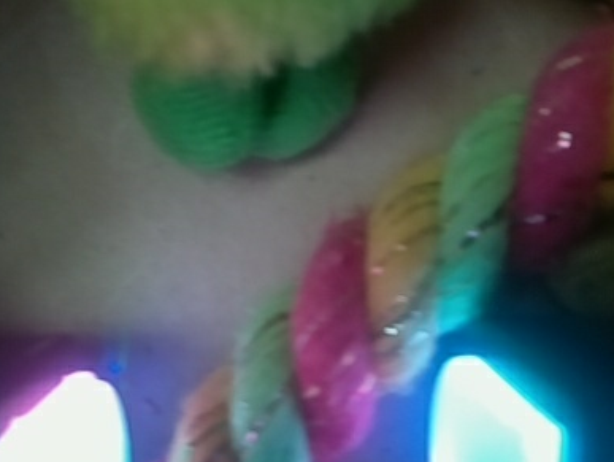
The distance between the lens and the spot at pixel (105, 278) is 6.7 cm.
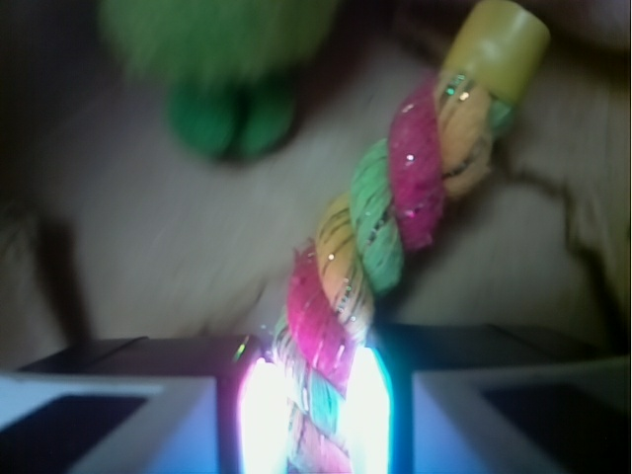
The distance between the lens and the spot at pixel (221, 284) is 7.6 cm.
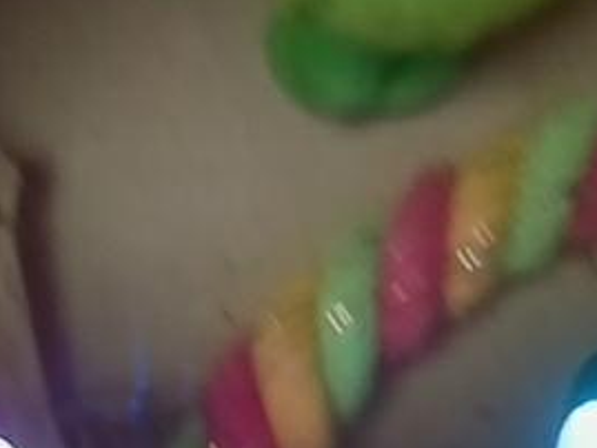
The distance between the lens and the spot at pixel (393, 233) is 9.1 cm.
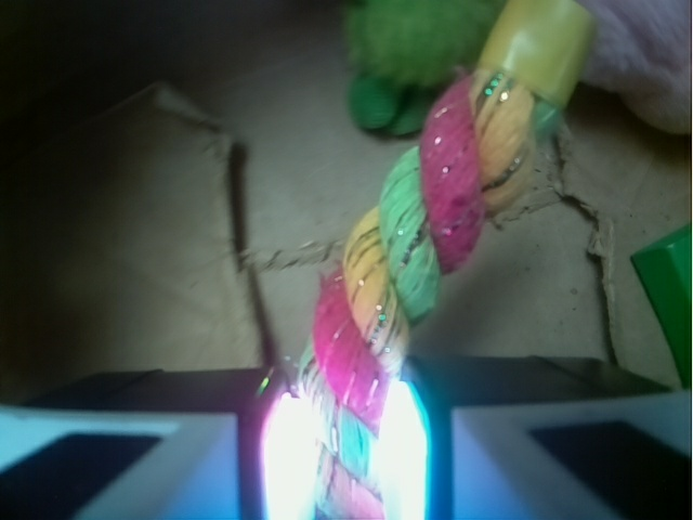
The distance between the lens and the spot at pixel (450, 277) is 10.7 cm.
